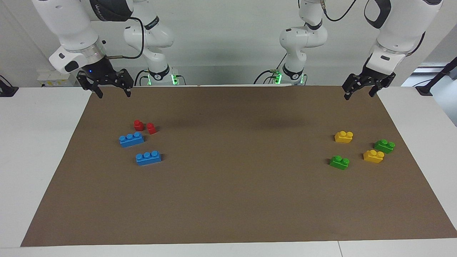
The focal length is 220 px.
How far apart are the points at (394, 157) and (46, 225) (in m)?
1.462
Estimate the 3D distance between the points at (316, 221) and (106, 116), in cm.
107.5
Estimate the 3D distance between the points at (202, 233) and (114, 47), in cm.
156.7
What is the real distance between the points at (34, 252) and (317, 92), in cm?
140.0
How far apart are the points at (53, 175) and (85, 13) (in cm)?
73.8
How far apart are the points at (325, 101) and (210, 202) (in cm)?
81.1
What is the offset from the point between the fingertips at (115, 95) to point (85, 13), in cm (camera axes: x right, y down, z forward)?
4.7, -15.8, -22.3
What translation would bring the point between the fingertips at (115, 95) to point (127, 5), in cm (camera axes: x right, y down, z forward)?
12.7, -19.5, -18.7
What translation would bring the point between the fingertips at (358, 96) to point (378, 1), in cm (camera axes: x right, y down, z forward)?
-6.5, -21.6, -19.9
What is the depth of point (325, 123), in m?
1.104
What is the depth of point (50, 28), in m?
0.485
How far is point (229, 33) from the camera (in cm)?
166.2
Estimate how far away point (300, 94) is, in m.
1.212
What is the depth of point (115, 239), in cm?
78.5
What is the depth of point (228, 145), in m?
1.021
